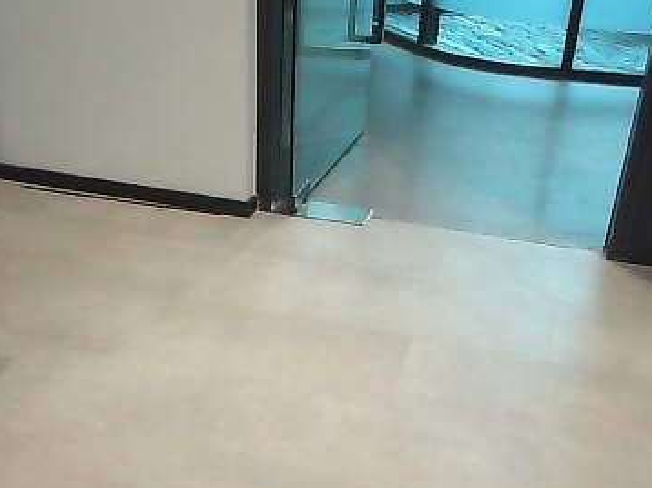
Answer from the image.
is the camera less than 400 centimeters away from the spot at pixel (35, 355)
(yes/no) Yes.
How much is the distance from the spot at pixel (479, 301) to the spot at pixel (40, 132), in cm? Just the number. 154.0
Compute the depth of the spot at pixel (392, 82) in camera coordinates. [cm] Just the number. 407.3
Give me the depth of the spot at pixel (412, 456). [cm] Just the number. 156.1
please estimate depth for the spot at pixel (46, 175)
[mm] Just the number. 2769
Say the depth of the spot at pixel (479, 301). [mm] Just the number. 2150
